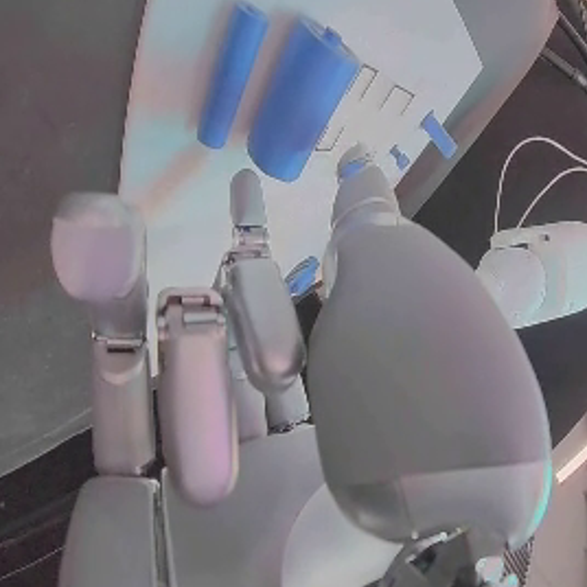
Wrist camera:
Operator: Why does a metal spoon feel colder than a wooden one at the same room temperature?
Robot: Metal conducts heat away from your skin faster than wood does.
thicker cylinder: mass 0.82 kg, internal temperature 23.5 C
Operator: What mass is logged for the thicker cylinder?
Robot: 0.82 kg
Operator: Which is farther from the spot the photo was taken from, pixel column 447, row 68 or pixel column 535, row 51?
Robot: It's pixel column 535, row 51.
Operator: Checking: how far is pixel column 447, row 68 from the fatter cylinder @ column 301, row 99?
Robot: Straight line: 22.0 centimeters.
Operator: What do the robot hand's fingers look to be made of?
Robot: They look like smooth metal or hard plastic with a greyish finish.
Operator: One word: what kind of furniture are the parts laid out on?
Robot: Table
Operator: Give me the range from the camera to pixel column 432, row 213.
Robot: It's roughly 79.1 centimeters from the lens.
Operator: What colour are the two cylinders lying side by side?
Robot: Both cylinders are blue.
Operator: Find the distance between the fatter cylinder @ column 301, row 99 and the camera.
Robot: Somewhere near 11.8 centimeters.
